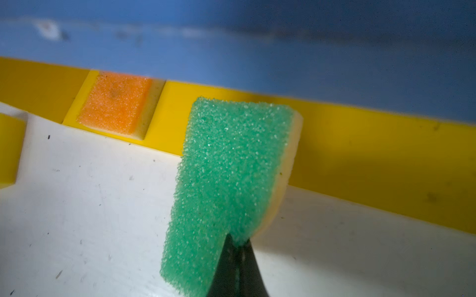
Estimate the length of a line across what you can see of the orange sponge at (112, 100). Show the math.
Actual span ≈ 7.1 cm
Edges: (88, 95), (154, 111)
Span in the image = sqrt((154 - 88)^2 + (111 - 95)^2) = 68 px
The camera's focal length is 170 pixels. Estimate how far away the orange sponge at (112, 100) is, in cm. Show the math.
Depth = focal length * actual span / span in the image = 170 * 7.1 / 68 = 17.8 cm
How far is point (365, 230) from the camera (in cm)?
13.2
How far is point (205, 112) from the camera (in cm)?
10.9
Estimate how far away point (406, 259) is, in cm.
12.3
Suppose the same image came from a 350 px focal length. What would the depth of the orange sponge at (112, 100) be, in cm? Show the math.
Depth = focal length * actual span / span in the image = 350 * 7.1 / 68 = 36.5 cm
